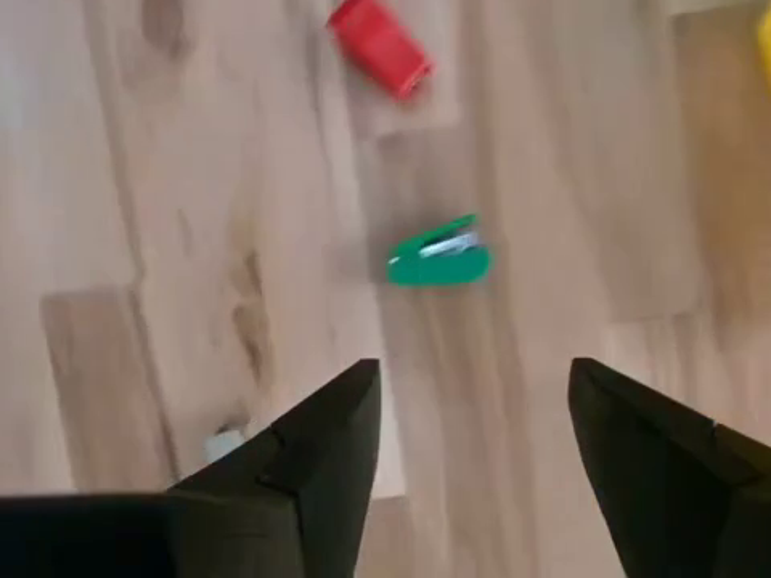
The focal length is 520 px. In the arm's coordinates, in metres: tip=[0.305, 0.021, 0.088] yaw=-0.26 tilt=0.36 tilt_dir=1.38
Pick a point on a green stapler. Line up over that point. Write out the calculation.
Green stapler: pixel (437, 256)
Where the gripper would land: (467, 335)
Offset right in the image ≈ -0.012 m
Offset up in the image ≈ 0.031 m
Image right, in the arm's axes = (cos(yaw), sin(yaw)) = (cos(-0.26), sin(-0.26)) = (0.966, -0.257)
Image up, in the arm's axes = (-sin(yaw), cos(yaw)) = (0.257, 0.966)
Move = offset right × image right + offset up × image up = -0.012 × (0.966, -0.257) + 0.031 × (0.257, 0.966) = (-0.004, 0.033) m
Target = tip + move = (0.305, 0.021) + (-0.004, 0.033) = (0.301, 0.054) m
Length of the move = √((-0.004)² + 0.033²) = 0.033 m
Lined up before moving (within 0.02 m)? 0.033 ≥ 0.02, so no
